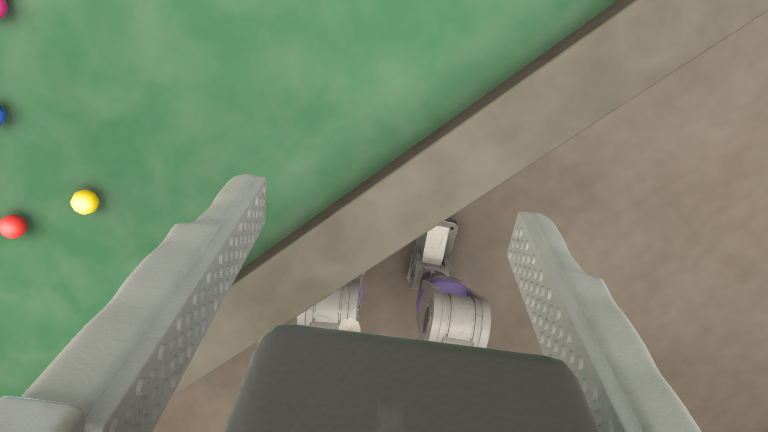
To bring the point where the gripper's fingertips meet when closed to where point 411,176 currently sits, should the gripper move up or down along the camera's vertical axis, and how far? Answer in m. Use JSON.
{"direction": "up", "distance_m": 0.026}

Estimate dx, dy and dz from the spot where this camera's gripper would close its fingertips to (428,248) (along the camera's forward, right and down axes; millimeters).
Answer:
(992, 99, 73)

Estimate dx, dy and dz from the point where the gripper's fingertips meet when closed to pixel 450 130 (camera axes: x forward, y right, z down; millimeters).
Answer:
(156, 40, -54)

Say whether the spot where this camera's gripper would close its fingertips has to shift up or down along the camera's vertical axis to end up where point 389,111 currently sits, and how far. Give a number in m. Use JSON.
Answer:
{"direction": "up", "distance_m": 0.070}

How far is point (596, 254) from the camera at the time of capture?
1.202 meters

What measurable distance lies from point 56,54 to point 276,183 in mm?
163

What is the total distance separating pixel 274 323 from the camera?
0.392 metres

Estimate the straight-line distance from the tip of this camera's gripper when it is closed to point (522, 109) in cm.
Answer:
18.1

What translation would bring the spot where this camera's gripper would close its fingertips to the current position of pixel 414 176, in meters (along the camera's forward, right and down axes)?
(0.168, 0.018, -0.026)

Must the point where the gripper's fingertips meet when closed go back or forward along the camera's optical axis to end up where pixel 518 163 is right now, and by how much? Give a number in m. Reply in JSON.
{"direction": "forward", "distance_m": 0.162}

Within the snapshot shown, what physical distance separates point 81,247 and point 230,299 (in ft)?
0.414

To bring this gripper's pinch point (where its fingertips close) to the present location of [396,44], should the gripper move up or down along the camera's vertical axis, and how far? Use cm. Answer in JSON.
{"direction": "up", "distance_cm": 10.9}

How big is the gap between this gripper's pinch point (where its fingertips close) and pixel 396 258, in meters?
1.061

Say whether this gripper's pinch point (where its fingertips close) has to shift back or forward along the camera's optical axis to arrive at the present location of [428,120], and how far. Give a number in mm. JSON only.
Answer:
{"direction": "forward", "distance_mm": 177}

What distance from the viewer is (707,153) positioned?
108.9 centimetres

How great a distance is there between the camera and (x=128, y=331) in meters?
0.091

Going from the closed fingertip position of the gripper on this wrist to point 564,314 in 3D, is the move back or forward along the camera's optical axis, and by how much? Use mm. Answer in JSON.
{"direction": "back", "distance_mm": 50}

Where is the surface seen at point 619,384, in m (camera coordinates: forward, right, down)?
(0.097, 0.044, 0.032)

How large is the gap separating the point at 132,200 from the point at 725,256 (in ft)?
4.193

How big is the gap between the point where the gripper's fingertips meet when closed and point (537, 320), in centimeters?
5.8
